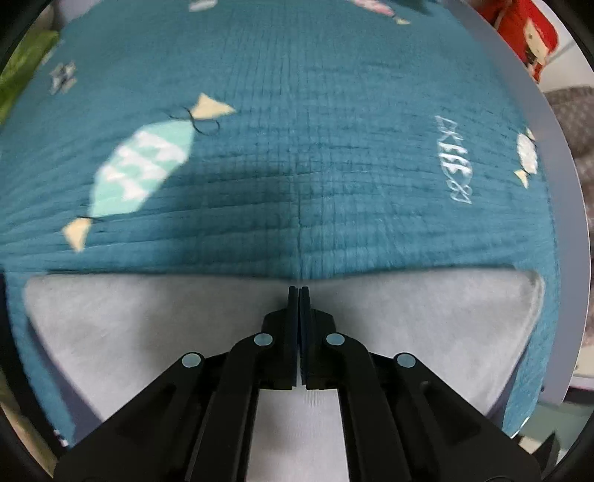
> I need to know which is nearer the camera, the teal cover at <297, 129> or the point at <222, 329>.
The point at <222, 329>
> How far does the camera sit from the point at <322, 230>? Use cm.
14.2 centimetres
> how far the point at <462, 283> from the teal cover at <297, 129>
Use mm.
162 millimetres
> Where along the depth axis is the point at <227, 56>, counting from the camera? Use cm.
15.2 centimetres
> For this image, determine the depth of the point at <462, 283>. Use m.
0.129 metres
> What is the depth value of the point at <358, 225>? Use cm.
14.6 centimetres
